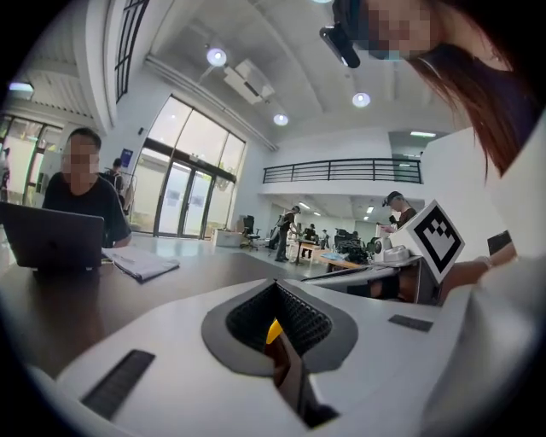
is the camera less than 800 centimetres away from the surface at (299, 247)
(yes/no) yes
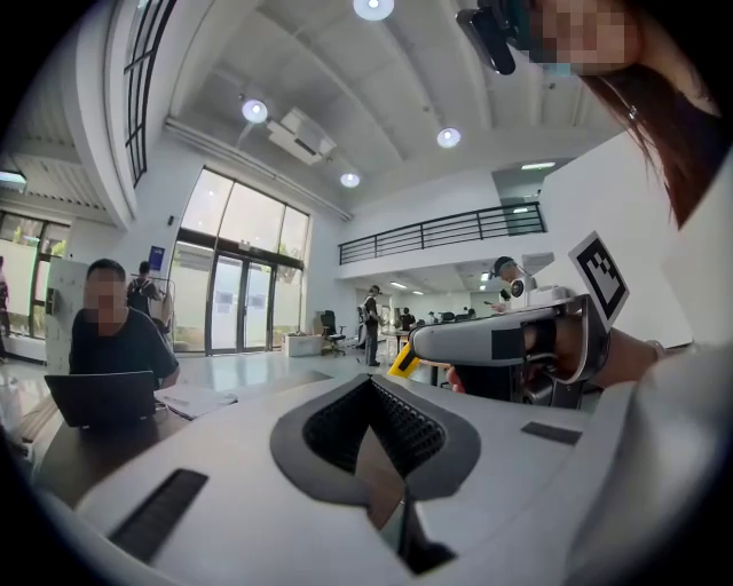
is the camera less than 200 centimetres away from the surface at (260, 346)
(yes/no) no
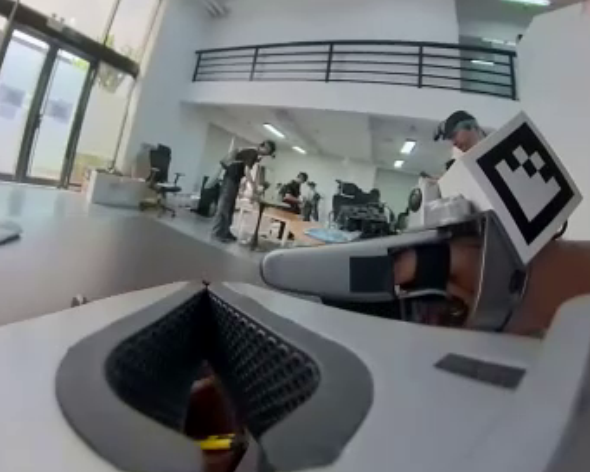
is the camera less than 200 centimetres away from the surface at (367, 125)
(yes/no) no
